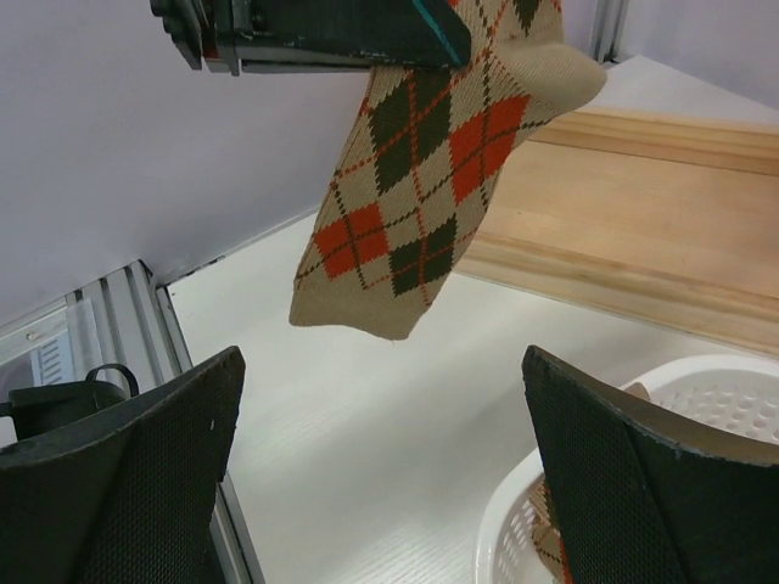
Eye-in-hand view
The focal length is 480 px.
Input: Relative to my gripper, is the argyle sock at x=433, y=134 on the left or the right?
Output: right
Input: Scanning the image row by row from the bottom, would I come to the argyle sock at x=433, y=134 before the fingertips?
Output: no
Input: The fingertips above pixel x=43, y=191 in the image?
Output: no
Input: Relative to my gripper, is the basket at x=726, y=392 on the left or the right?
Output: right
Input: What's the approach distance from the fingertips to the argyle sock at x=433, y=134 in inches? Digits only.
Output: 4
